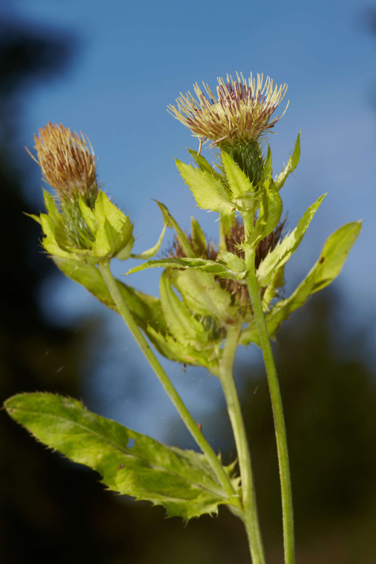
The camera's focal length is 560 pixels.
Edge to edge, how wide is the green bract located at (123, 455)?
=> 1.6 cm
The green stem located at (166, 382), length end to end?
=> 7.0 cm
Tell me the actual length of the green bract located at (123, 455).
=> 6.2 cm
